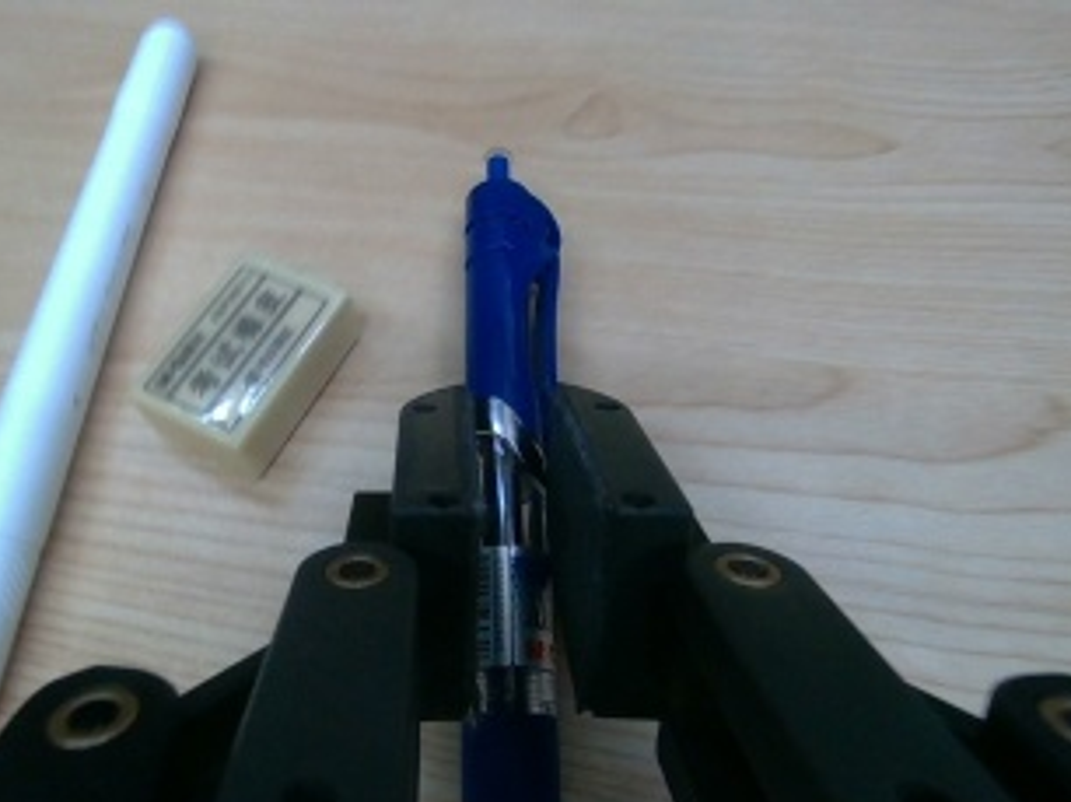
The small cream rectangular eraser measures 0.9 in across.
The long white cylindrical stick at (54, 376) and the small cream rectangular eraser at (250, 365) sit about 1.3 in from each other.
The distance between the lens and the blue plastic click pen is 4.2 in.
